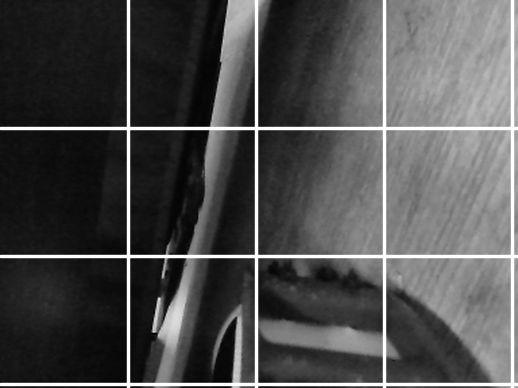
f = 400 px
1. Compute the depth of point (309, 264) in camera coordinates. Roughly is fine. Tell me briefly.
Looks like 131mm.
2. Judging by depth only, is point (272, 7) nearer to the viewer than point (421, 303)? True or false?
false
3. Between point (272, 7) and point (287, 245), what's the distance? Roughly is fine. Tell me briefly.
158mm or so.
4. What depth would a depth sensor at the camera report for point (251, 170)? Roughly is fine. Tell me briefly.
It's roughly 221mm from the lens.
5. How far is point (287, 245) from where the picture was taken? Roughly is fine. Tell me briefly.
Estimated at 152mm.
